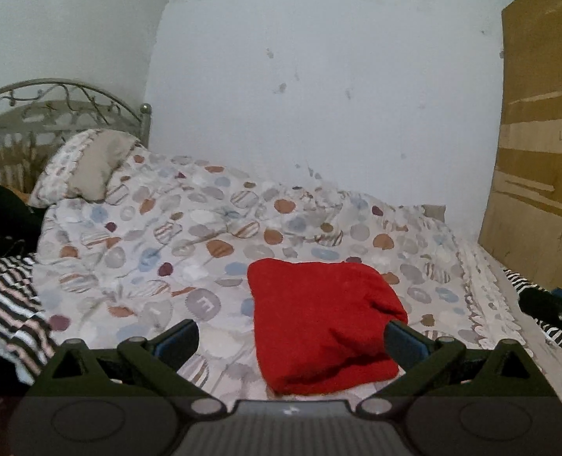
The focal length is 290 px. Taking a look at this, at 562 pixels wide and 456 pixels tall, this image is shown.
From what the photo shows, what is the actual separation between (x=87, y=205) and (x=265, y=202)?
21.72 inches

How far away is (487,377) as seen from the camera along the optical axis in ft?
0.189

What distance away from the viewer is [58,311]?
0.391 meters

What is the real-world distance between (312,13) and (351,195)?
1.365 meters

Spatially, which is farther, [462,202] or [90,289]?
[462,202]

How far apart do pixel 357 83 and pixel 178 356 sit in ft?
5.765

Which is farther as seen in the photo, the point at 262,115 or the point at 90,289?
the point at 262,115

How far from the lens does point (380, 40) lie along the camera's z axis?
1425 millimetres

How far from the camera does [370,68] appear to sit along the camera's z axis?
1485mm

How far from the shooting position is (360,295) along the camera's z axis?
1.271 ft

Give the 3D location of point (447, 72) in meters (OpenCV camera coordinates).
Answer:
(1.003, -0.983, 1.376)

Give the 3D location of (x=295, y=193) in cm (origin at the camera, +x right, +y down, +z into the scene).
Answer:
(4.6, -10.9, 90.3)

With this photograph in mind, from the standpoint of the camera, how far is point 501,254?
1.234m

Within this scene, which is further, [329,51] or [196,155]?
[196,155]

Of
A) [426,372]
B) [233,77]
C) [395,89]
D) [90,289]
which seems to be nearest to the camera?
[426,372]

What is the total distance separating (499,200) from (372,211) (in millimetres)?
1090

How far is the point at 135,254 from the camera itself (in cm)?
61.3

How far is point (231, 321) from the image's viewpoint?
0.434m

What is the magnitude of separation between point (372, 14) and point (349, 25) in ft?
0.591

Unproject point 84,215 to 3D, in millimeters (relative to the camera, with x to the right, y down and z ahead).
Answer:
(-578, -49, 712)

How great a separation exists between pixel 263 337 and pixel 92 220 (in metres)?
0.679

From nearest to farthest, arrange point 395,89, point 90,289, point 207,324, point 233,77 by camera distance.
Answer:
point 207,324, point 90,289, point 395,89, point 233,77

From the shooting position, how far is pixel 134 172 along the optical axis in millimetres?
871
